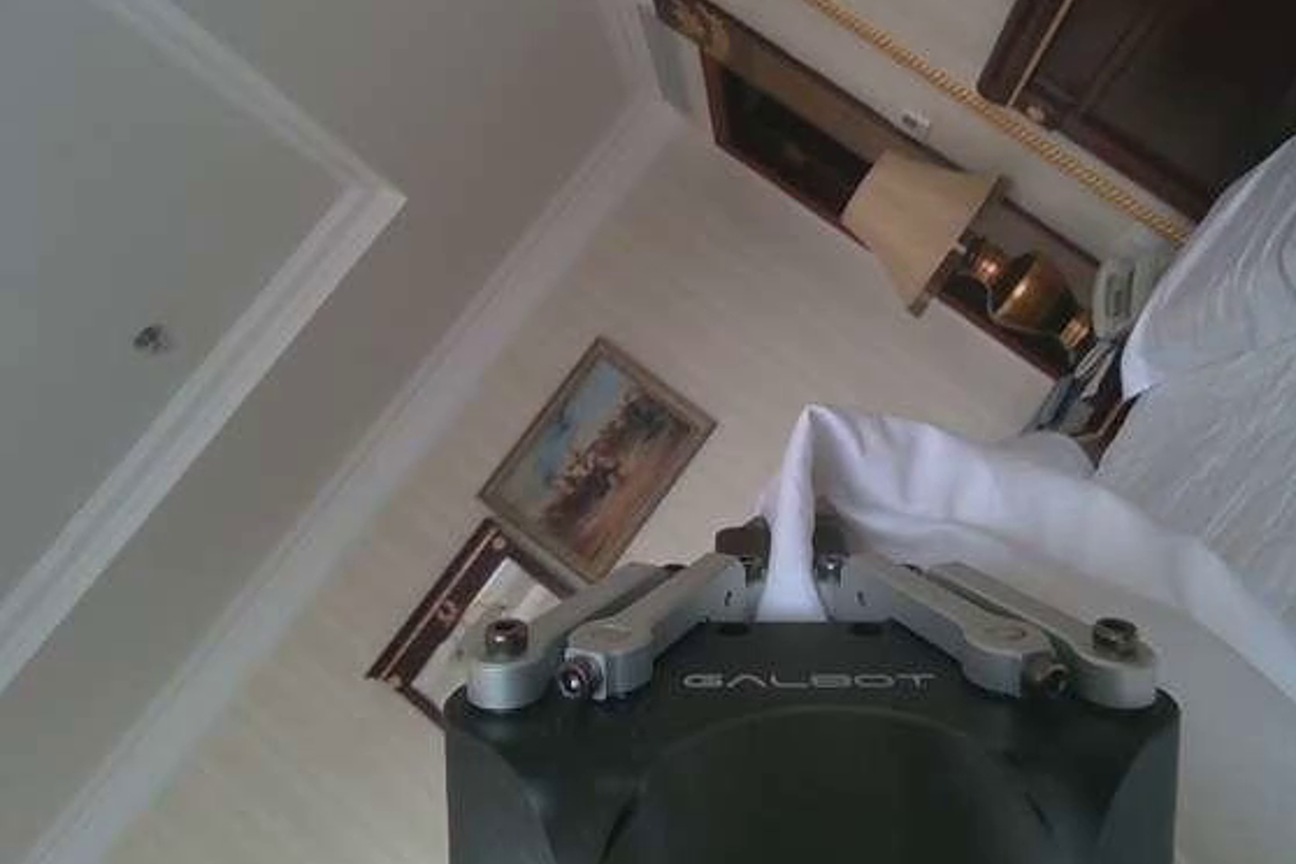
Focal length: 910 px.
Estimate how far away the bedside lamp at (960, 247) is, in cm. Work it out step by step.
Real span ≈ 57.5 cm
Endpoints: (841, 216), (1057, 273)
Span in the image = √((1057 - 841)² + (273 - 216)²) = 223 px
Depth = focal length × real span / span in the image = 910 × 57.5 / 223 = 234.6 cm
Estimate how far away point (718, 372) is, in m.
3.688
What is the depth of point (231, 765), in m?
3.490
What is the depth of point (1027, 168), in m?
2.295
